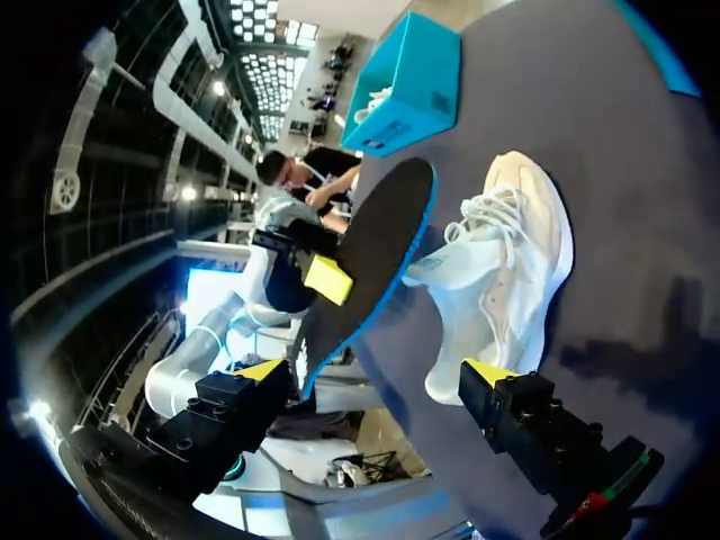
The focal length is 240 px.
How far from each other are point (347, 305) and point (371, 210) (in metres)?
0.078

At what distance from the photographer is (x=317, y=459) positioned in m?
2.214

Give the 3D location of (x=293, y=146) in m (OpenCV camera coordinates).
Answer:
(-2.697, -4.239, 6.573)

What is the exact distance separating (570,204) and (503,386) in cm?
23.5

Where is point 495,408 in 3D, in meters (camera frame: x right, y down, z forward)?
(0.045, 0.050, 0.071)

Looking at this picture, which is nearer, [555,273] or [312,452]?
[555,273]

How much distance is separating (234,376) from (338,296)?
112 mm

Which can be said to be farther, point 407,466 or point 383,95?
point 407,466

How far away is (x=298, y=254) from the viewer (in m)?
0.224

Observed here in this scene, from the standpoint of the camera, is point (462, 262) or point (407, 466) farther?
point (407, 466)

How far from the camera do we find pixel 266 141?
6525mm

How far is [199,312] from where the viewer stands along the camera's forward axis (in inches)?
60.25

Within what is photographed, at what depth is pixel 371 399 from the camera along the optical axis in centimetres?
154.1

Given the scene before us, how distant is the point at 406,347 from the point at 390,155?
526 mm

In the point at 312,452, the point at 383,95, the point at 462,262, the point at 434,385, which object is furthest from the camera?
the point at 312,452

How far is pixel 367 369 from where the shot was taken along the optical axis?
2.133 ft

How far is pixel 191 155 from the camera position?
4835 millimetres

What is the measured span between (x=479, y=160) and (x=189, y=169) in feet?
26.529

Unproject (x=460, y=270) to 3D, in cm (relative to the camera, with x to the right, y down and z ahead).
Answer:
(6.2, -0.4, 16.4)

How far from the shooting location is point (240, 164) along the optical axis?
651.2 cm

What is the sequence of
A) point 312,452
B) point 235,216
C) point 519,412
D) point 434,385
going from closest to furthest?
point 519,412, point 434,385, point 312,452, point 235,216

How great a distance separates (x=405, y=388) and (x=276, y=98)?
8.866m

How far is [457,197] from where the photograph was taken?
1.217ft
